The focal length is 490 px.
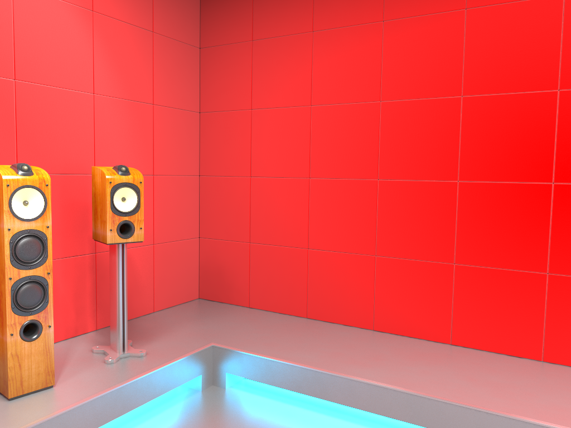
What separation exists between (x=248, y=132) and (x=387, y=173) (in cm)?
112

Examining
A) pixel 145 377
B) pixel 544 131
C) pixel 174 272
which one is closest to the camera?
pixel 145 377

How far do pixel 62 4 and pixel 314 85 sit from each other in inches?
63.6

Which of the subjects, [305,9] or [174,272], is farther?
[174,272]

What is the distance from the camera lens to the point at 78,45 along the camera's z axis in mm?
2956

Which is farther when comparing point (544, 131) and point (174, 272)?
point (174, 272)

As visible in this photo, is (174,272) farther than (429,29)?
Yes

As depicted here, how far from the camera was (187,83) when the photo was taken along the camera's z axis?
149 inches

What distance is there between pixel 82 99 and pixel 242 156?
1201 millimetres

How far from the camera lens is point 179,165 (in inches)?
148

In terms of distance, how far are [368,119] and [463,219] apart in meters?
0.87

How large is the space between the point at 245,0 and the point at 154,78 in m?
0.89

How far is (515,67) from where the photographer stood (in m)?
2.76

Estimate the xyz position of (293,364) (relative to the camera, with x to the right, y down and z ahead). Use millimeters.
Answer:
(41, 812, 2672)

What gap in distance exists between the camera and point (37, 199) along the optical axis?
7.32ft

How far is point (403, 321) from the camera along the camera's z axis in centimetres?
317

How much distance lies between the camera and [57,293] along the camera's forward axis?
115 inches

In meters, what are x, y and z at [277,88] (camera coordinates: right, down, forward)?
(-0.06, -0.90, 3.55)

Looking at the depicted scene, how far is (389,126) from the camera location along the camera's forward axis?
314 cm

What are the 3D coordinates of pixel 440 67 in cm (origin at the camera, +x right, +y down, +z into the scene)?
(93, -88, 296)

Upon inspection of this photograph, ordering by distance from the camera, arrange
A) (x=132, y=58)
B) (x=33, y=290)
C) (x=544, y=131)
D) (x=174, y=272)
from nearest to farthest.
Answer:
(x=33, y=290)
(x=544, y=131)
(x=132, y=58)
(x=174, y=272)

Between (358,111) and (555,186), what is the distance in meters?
1.25

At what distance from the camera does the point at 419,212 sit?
3079 millimetres
